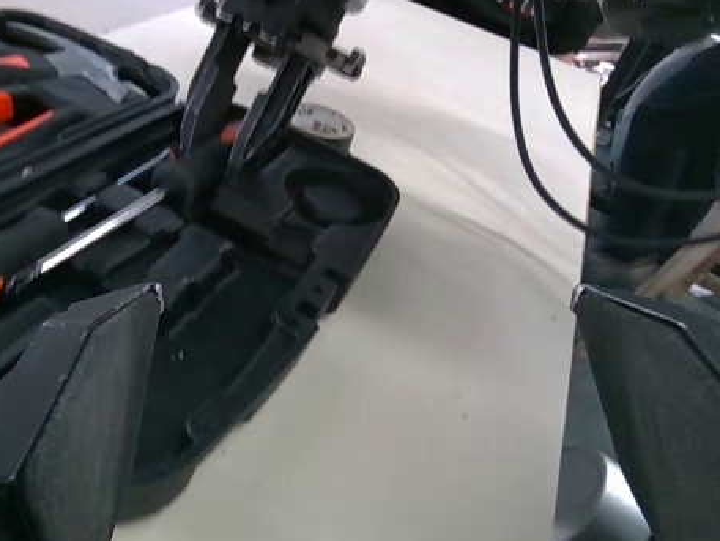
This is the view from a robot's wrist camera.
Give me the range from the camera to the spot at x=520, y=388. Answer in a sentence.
The camera sees the spot at x=520, y=388 at a depth of 28.9 centimetres.
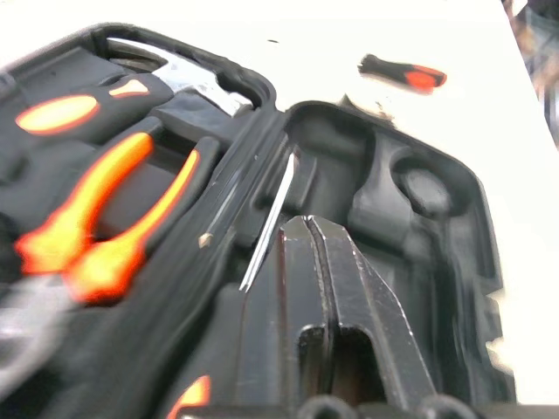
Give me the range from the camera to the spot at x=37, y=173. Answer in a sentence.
The camera sees the spot at x=37, y=173 at a depth of 15.6 centimetres.
